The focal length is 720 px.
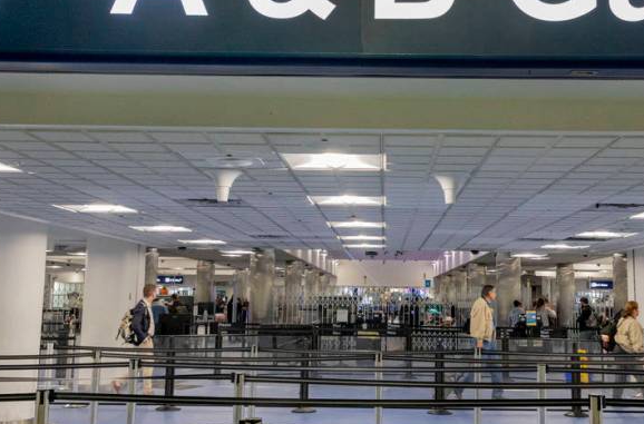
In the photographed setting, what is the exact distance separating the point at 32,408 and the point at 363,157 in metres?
9.11

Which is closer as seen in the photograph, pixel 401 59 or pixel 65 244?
pixel 401 59

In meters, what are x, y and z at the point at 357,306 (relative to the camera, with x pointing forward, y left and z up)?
(34.14, -1.71, -4.52)

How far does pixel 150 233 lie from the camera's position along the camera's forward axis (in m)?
16.8

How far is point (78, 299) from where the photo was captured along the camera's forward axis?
4037 cm

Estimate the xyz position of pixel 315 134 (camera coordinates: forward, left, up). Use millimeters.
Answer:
(5652, 42, 614)

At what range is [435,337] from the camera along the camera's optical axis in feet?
63.0

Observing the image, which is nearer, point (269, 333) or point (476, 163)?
point (476, 163)

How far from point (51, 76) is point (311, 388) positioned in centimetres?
997

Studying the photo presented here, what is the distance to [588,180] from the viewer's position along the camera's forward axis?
25.9ft

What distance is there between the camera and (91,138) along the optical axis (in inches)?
238

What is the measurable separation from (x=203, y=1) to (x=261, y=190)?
23.3 ft

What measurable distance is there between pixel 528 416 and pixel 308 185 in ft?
18.1

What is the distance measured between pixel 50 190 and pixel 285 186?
10.0 feet

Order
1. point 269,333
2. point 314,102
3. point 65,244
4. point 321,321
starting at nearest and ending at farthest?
1. point 314,102
2. point 269,333
3. point 65,244
4. point 321,321

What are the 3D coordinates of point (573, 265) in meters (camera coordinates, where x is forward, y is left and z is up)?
(35.90, -12.96, -2.76)

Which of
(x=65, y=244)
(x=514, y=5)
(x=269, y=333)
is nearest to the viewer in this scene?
(x=514, y=5)

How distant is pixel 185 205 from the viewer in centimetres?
1136

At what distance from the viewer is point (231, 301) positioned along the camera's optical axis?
128ft

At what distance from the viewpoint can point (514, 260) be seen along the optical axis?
93.0ft

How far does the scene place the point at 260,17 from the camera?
260 cm

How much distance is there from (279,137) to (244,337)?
1459cm

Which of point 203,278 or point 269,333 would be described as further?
point 203,278
